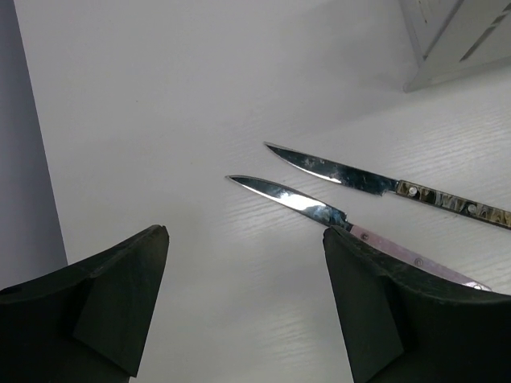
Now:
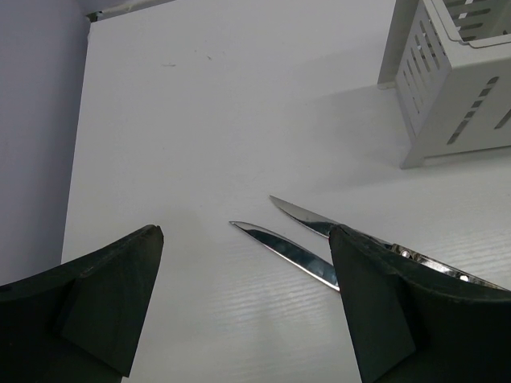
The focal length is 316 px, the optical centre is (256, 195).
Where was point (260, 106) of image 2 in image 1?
[237, 31]
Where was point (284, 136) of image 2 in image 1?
[270, 67]
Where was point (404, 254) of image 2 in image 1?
[411, 190]
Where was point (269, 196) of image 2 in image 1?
[264, 143]
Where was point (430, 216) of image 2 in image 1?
[439, 144]
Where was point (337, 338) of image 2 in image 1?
hidden
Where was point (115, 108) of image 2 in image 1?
[68, 56]
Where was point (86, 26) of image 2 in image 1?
out of view
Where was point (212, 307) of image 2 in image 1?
[224, 264]
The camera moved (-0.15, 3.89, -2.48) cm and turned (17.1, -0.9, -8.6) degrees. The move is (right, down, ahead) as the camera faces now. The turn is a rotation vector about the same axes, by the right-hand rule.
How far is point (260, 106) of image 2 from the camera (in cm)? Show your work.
Match in image 1: (237, 31)
Lens distortion: small
With the camera's turn undone = (237, 31) rotated by (-17.1, 0.9, 8.6) degrees = (259, 137)
Parallax in y = 137 − 106 = 31 px
Pixels from centre = 137 − 195 = -58 px
Depth = (focal length × move down − pixels from centre × move ahead) ÷ parallax = (316 × 3.89 − (-58) × (-2.48)) ÷ 31 = (1229.24 − 143.84) ÷ 31 = 1085.4 ÷ 31 = 35.0 cm
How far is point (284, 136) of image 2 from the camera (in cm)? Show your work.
Match in image 1: (270, 67)
Lens distortion: small
With the camera's turn undone = (270, 67) rotated by (-17.1, 0.9, 8.6) degrees = (285, 171)
Parallax in y = 171 − 136 = 35 px
Pixels from centre = 171 − 195 = -24 px
Depth = (focal length × move down − pixels from centre × move ahead) ÷ parallax = (316 × 3.89 − (-24) × (-2.48)) ÷ 35 = (1229.24 − 59.52) ÷ 35 = 1169.72 ÷ 35 = 33.4 cm
